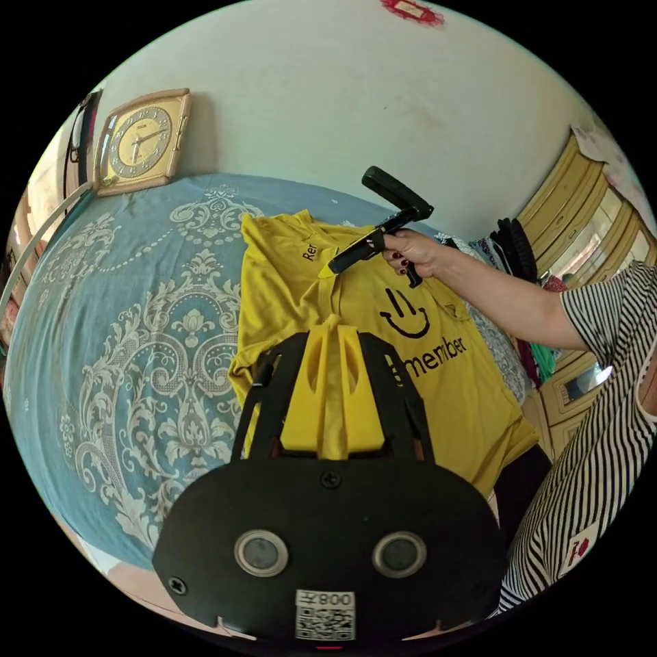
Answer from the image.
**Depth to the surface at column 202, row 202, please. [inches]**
16.1in.

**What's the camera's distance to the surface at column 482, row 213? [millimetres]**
935mm.

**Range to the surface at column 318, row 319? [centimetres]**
32.5cm.

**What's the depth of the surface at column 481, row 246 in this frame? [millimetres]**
967mm.

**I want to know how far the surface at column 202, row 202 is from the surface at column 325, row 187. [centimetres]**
55.4cm.

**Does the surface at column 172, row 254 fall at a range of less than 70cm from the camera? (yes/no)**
Yes.

